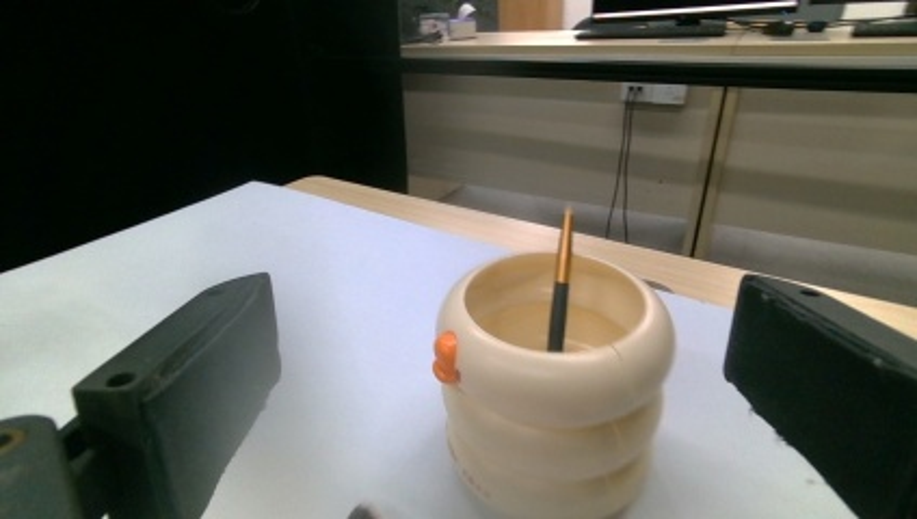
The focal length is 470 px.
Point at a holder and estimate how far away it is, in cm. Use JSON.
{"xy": [554, 379], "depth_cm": 17.0}
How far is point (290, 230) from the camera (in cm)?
51.8
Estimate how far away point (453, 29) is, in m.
1.832
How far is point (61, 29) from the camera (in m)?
1.026
